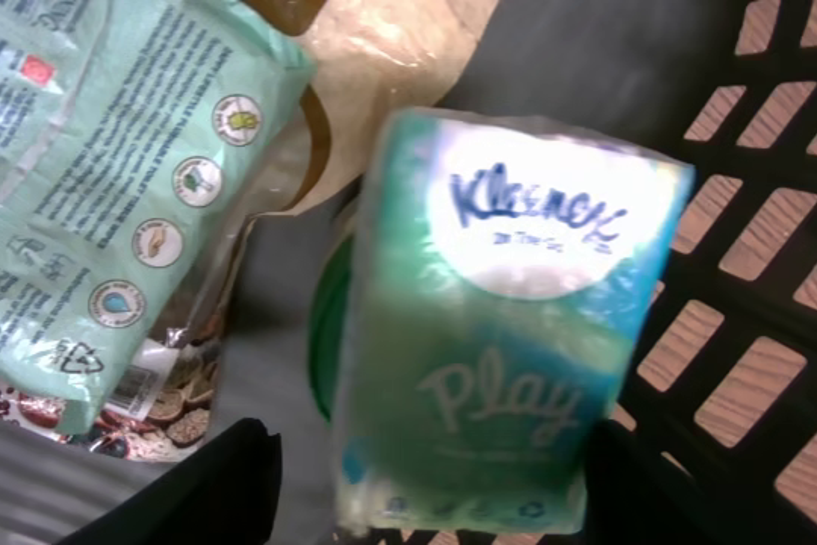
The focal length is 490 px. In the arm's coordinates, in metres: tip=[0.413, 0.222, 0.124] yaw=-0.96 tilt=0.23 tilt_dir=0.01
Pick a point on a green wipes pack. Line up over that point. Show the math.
Green wipes pack: at (114, 103)
Going straight down, the gripper lands at: (411, 447)
Gap right in the image ~ -0.069 m
Gap up in the image ~ 0.065 m
Image right, in the arm's axes = (cos(yaw), sin(yaw)) = (cos(-0.96), sin(-0.96)) = (0.574, -0.819)
Image up, in the arm's axes = (-sin(yaw), cos(yaw)) = (0.819, 0.574)
Move = gap right * image right + gap up * image up = -0.069 * (0.574, -0.819) + 0.065 * (0.819, 0.574) = (0.014, 0.094) m
Goal = tip + move = (0.413, 0.222) + (0.014, 0.094) = (0.427, 0.316) m
Distance to move = sqrt(0.014**2 + 0.094**2) = 0.095 m
Lined up before moving (within 0.02 m)? 0.095 >= 0.02, so no
